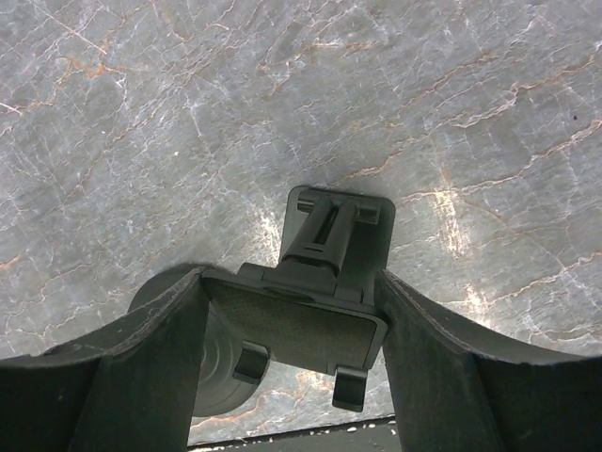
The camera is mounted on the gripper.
Could you figure out which of point x=473, y=221 and point x=104, y=137 is farther away?
=> point x=104, y=137
How far off is point x=118, y=426 from whoever took this picture? (in centimetres)
=> 7
Depth estimate for point x=279, y=368, please. (in centimetres)
=> 26
Of point x=474, y=408 and point x=331, y=187, which lies nearer to the camera?
=> point x=474, y=408
Please tell me the depth of point x=564, y=411 as seen from the camera. (in centimetres)
=> 5
Between point x=104, y=137 and point x=474, y=408, how far is it? (in centimetres)
=> 29
